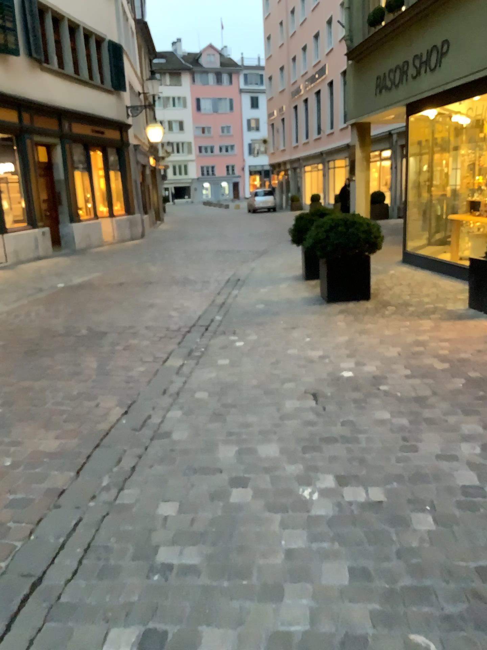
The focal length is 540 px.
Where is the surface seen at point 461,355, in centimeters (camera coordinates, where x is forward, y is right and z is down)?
(393, 159, 27)

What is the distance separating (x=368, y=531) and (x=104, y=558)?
3.24 ft

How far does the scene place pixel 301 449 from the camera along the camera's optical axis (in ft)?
8.95

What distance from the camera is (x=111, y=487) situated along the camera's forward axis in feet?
8.11

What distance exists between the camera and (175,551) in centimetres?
200

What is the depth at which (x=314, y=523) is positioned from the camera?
6.94ft

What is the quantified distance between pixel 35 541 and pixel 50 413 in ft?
4.29

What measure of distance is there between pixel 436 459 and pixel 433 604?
36.8 inches

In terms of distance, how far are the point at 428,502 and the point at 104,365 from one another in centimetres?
274

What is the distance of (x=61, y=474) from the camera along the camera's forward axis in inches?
103

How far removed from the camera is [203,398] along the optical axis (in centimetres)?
350

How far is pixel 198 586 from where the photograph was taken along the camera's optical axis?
1816mm

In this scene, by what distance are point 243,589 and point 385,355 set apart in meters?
2.60

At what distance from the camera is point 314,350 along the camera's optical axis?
433 centimetres

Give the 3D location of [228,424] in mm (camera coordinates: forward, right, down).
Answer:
(3092, -81, 606)

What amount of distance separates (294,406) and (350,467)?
2.63 feet

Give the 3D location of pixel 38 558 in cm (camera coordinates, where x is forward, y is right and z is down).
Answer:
(202, -76, 90)

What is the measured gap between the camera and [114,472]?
103 inches
